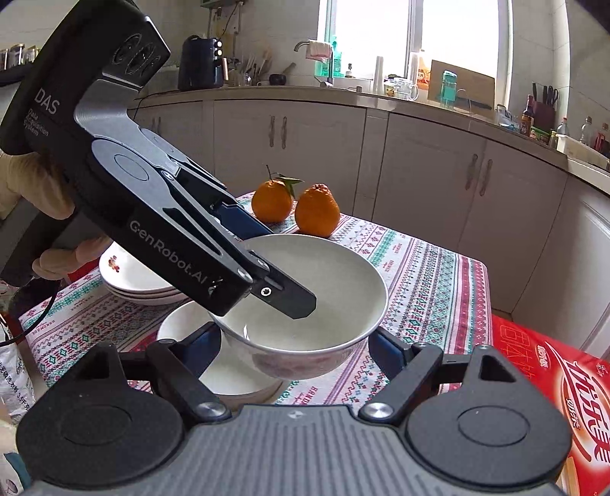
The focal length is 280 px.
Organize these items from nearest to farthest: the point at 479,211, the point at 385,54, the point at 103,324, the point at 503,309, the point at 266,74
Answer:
the point at 103,324 → the point at 479,211 → the point at 503,309 → the point at 385,54 → the point at 266,74

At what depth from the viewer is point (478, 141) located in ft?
2.595

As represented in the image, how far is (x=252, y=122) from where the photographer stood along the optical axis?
3.822ft

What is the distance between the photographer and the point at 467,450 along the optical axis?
0.121ft

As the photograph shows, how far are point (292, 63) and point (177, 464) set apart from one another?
1793 millimetres

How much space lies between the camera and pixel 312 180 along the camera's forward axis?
1.179 metres

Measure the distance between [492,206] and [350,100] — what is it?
667 millimetres

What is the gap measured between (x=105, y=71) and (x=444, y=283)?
0.480m

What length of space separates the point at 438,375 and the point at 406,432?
48 millimetres

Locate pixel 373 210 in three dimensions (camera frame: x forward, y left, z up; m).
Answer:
(1.117, -0.319, 0.210)

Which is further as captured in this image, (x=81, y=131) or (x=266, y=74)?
(x=266, y=74)

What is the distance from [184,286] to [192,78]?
154.0 cm

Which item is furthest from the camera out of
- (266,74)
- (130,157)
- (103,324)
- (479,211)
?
(266,74)

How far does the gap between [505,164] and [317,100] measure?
75.5 centimetres

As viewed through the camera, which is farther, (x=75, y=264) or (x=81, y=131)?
(x=75, y=264)

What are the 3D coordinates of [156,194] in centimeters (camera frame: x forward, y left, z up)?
(9.2, 5.0, 2.4)

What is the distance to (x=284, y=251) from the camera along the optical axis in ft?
0.615

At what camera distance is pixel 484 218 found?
90.5cm

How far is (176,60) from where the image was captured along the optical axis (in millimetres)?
1525

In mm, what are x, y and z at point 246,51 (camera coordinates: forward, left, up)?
(1421, 307, 1330)

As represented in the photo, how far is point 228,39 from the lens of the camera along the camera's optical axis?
1417mm

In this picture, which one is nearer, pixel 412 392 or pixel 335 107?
pixel 412 392

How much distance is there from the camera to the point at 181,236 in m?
0.087
